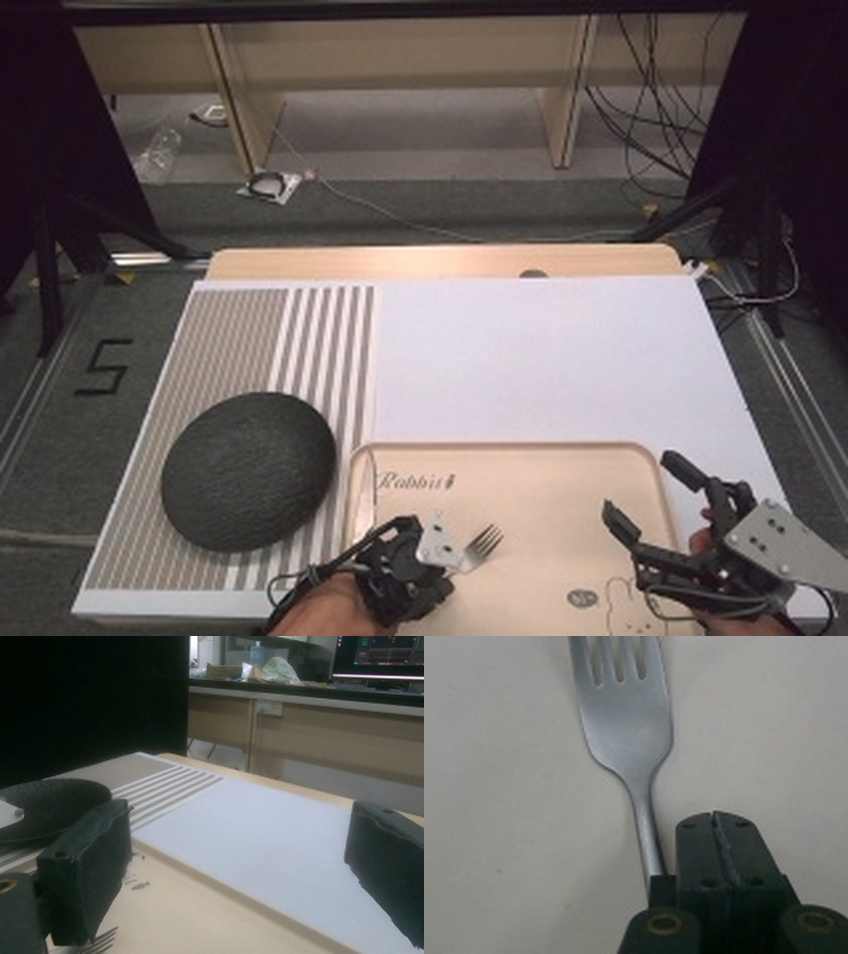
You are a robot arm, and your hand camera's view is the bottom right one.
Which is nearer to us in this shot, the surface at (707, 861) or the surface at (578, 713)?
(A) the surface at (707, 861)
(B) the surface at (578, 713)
(A) the surface at (707, 861)
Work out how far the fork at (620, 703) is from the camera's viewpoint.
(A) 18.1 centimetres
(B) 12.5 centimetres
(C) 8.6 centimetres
(B) 12.5 centimetres
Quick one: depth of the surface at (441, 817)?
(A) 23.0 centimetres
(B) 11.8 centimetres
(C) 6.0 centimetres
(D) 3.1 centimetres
(B) 11.8 centimetres
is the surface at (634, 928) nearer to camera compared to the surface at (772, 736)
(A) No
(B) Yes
(B) Yes
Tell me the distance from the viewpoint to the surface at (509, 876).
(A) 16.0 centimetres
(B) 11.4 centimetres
(B) 11.4 centimetres
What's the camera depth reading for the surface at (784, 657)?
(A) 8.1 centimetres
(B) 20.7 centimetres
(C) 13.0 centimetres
(C) 13.0 centimetres
